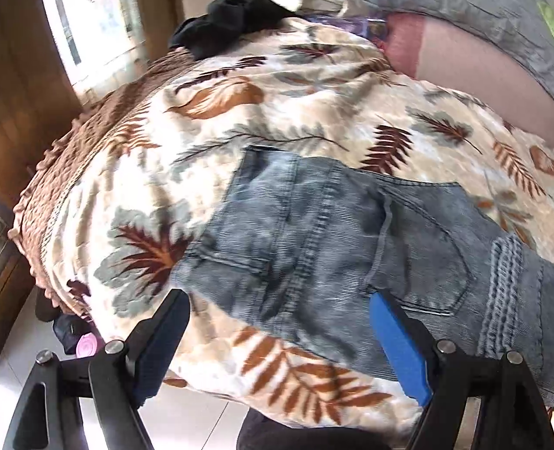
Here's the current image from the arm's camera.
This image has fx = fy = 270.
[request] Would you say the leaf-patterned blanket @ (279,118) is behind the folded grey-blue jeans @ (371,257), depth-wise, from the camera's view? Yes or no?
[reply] yes
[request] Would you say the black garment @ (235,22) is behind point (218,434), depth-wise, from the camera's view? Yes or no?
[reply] yes
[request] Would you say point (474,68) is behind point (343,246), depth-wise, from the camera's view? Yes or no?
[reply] yes
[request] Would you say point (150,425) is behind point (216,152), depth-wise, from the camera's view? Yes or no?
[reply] yes
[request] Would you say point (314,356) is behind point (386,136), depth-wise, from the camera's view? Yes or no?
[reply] no
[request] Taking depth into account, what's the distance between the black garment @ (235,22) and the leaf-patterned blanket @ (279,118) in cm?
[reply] 41.4
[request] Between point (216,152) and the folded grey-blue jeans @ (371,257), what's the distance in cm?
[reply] 23.5
